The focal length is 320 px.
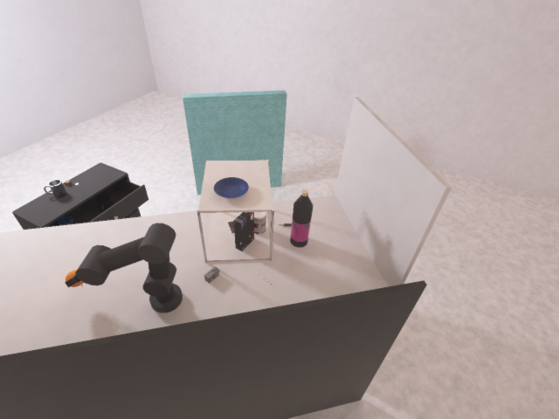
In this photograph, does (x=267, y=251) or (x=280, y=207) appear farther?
(x=280, y=207)

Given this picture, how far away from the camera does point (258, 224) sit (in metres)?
1.557

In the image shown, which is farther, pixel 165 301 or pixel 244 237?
pixel 244 237

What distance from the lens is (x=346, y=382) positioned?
166.6 cm

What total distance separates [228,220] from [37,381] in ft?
3.134

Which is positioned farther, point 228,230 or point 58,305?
point 228,230

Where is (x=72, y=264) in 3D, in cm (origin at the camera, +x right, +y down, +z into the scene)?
(-91.5, 24.5, 142.4)

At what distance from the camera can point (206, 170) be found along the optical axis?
4.855 ft

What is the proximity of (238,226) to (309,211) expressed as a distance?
0.318 m

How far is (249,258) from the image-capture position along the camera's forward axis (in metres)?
1.484

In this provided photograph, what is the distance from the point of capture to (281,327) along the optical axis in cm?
113.8

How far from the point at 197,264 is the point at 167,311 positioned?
0.260 metres

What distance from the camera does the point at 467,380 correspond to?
6.708 ft

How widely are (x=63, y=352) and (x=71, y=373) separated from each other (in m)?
0.134

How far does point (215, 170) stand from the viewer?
1483 millimetres

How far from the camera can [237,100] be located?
276.6 centimetres

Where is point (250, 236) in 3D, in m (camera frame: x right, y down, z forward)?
(-0.138, 0.126, 1.525)
